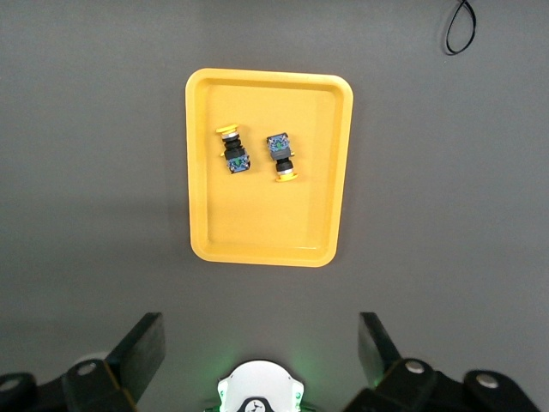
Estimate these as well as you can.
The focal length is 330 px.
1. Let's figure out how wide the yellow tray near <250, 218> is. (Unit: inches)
~10.4 inches
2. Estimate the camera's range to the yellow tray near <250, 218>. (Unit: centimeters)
~61.9 centimeters
